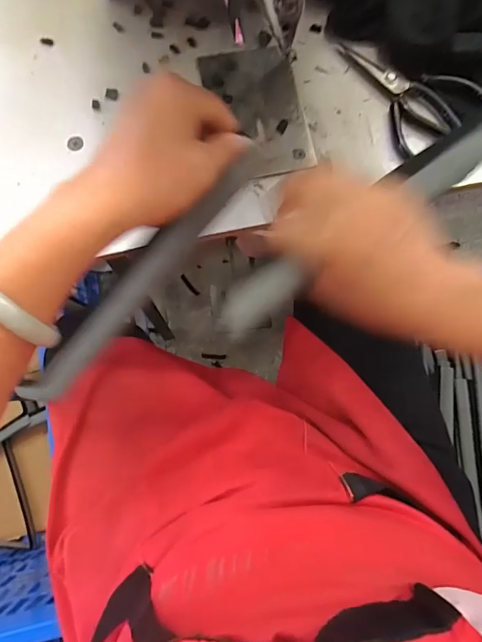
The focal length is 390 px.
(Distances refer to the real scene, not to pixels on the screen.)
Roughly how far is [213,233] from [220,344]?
2.372ft

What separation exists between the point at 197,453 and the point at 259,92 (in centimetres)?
37.8

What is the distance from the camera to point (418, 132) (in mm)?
376

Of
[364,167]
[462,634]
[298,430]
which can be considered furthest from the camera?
[298,430]

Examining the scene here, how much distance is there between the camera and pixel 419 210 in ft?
0.831

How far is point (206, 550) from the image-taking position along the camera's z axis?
0.320 meters

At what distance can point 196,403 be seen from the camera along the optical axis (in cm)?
46.4

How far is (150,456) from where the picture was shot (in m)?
0.422

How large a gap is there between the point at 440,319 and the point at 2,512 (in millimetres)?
1079

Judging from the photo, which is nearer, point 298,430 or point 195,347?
point 298,430

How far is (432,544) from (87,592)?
334mm

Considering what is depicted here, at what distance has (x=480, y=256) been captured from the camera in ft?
3.492

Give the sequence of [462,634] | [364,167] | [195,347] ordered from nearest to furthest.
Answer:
[462,634], [364,167], [195,347]

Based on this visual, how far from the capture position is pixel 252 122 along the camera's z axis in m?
0.382

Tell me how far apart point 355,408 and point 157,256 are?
25.5 centimetres

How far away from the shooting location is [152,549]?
0.361 m

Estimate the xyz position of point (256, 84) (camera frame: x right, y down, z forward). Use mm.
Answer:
(16, -236, 389)

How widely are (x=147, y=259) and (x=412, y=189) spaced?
20.5 cm

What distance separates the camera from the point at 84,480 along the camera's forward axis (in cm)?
42.4

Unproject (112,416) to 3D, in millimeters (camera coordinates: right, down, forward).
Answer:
(-146, 108, 441)

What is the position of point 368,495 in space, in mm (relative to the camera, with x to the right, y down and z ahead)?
(109, 149, 333)

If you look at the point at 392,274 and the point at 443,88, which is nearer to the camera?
the point at 392,274

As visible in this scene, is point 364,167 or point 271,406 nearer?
point 364,167
